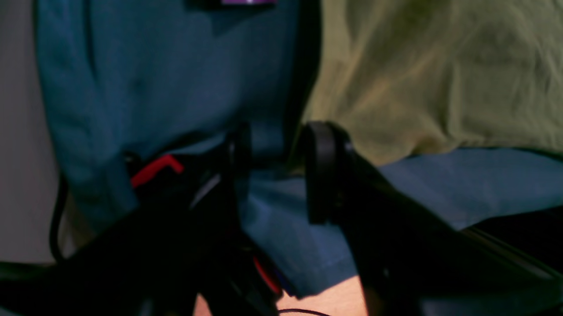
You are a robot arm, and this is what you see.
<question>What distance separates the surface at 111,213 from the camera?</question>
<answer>About 98 millimeters from the camera.</answer>
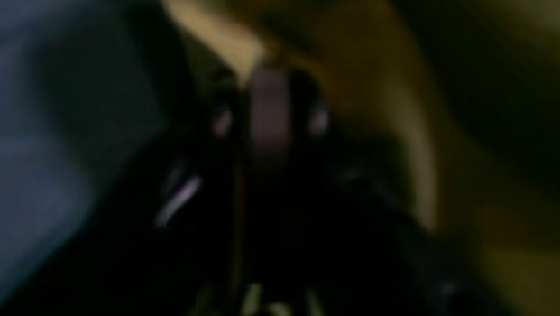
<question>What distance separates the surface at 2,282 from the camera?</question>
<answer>About 110 millimeters from the camera.</answer>
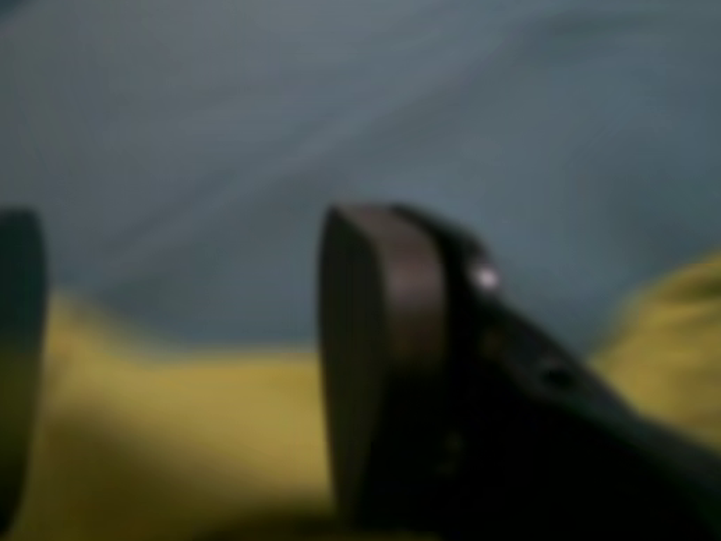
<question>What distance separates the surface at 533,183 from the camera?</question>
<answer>About 302 millimeters from the camera.</answer>
